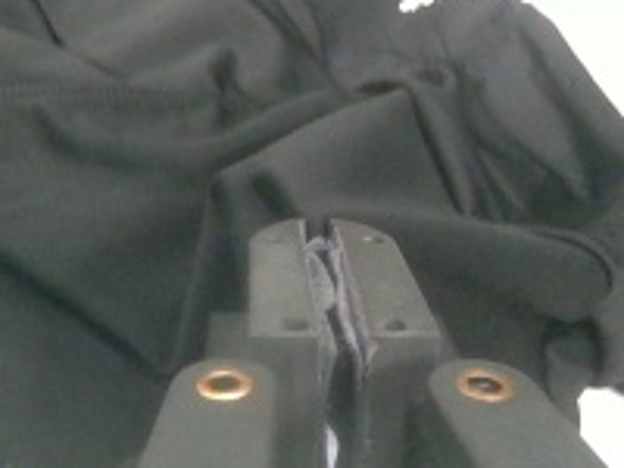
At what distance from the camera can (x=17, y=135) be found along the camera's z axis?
166mm

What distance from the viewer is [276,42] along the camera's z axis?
0.247 meters

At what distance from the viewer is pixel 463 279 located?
190mm

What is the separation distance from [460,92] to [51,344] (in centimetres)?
19.8

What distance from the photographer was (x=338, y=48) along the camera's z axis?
0.894 ft

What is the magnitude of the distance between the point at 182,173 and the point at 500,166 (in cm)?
14.5

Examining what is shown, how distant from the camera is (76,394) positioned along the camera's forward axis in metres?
0.141

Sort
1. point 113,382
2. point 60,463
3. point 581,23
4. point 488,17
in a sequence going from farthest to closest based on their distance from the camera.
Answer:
1. point 581,23
2. point 488,17
3. point 113,382
4. point 60,463

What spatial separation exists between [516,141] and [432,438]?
0.746ft

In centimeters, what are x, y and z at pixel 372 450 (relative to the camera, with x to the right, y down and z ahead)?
(0.7, 2.5, 8.0)

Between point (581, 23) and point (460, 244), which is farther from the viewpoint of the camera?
point (581, 23)

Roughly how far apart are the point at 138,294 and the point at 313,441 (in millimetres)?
89

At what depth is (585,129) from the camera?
0.977 feet

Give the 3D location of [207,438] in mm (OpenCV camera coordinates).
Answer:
(-10, 19, 64)

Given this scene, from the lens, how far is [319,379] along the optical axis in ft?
0.262

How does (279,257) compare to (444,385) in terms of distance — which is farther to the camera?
(279,257)

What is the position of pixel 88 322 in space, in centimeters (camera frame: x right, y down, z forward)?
(-5.2, 2.1, 15.2)

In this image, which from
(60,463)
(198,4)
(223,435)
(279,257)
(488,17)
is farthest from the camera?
(488,17)

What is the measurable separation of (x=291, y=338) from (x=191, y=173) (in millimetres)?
102

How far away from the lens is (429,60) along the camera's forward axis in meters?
0.290

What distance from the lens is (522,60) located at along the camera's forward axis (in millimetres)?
318

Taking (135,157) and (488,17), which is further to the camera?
(488,17)

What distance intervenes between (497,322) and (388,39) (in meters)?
0.143
